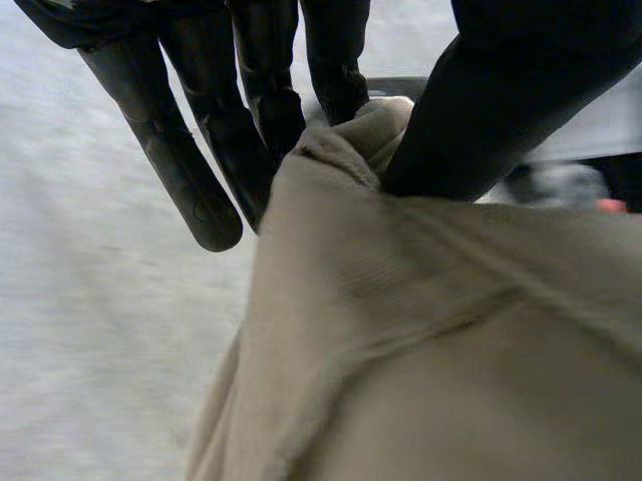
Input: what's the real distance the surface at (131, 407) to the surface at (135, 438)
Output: Close to 4.5 centimeters.
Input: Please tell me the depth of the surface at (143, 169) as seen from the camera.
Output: Maybe 67.8 centimeters.
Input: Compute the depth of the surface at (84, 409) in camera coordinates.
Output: I'd estimate 55.3 centimeters.
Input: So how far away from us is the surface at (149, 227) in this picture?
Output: About 66.1 centimeters from the camera.
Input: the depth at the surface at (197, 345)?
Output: It's roughly 65.5 centimeters from the lens.
